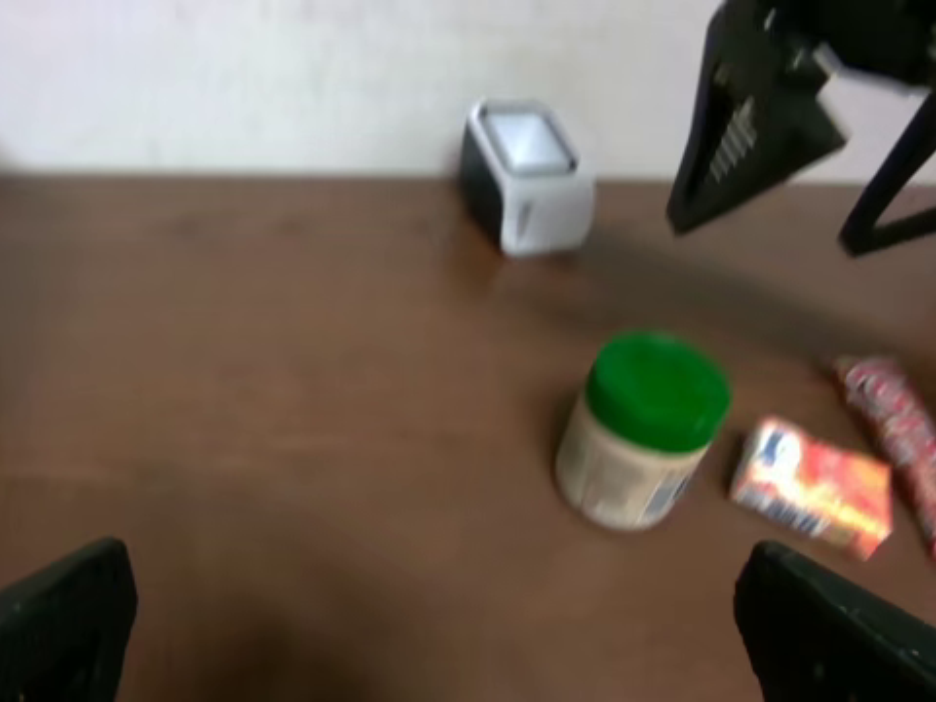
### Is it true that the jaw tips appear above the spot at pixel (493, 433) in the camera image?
No.

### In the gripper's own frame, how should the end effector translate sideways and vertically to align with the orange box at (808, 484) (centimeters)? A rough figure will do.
You'd move 20 cm to the right and 14 cm down.

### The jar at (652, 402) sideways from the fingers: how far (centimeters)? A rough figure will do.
From here, 10 cm to the right.

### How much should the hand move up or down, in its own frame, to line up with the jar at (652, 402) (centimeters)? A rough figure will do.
The TCP, moving up or down in the gripper's frame to center on the jar at (652, 402), needs to go 7 cm down.

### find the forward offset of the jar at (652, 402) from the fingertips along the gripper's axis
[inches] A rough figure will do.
Around 7 in to go.

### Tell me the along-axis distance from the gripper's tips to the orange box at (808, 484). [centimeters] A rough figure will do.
Around 20 cm forward.

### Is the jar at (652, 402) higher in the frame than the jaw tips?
Yes.

